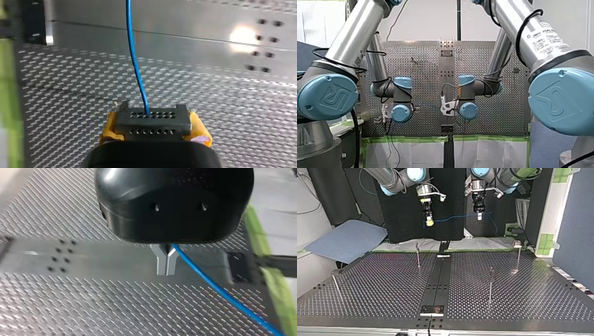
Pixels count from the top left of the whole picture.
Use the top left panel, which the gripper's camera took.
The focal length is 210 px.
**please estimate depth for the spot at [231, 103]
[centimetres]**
Its depth is about 46 cm.

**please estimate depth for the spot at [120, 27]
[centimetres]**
Its depth is about 42 cm.

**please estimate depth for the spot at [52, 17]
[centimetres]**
Its depth is about 42 cm.

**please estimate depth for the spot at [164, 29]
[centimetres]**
Its depth is about 42 cm.

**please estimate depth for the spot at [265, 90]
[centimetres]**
Its depth is about 45 cm.

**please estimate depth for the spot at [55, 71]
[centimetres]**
Its depth is about 46 cm.

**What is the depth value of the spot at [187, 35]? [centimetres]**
Maybe 42 cm.

